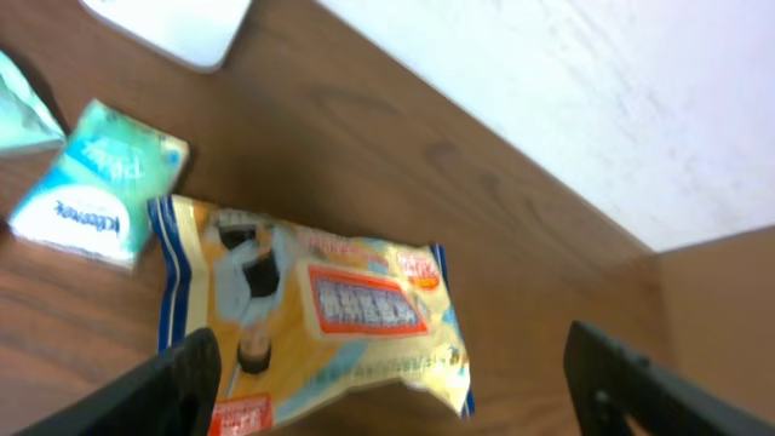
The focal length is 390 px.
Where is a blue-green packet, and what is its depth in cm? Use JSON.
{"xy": [79, 213], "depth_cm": 18.8}
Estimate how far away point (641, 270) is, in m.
0.687
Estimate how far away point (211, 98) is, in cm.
27.3
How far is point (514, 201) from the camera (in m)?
0.487
